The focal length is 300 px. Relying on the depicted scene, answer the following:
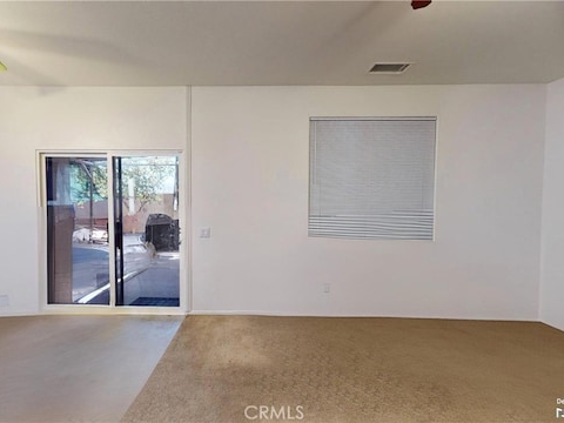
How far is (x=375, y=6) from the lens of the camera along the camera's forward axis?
2219 millimetres

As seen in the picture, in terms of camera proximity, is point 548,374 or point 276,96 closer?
point 548,374

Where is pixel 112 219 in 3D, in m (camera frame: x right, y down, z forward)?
(-2.14, 0.10, 3.61)

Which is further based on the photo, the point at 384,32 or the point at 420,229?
the point at 420,229

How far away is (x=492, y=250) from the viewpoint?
3913 millimetres

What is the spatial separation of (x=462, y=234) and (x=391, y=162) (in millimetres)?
1196

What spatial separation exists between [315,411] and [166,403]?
1044 millimetres

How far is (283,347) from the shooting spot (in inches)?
117

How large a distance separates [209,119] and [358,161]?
74.9 inches

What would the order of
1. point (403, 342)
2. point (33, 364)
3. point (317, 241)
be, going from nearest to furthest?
point (33, 364)
point (403, 342)
point (317, 241)

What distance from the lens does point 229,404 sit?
2.11 metres

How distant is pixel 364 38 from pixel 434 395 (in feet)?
9.42

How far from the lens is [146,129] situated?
357 cm

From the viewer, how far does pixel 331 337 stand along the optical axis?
3247 millimetres

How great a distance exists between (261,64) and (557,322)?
4343mm

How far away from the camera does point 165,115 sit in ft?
11.7

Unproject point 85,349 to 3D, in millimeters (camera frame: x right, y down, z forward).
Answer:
(-1899, 1329, 2735)

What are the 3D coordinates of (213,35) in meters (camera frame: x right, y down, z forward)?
(-0.58, -1.45, 2.46)

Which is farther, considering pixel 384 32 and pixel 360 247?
pixel 360 247

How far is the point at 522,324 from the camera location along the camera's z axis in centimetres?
383

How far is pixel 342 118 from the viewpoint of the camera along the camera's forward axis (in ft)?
12.5

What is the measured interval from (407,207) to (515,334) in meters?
1.73

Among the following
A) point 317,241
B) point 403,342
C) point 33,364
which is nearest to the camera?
point 33,364
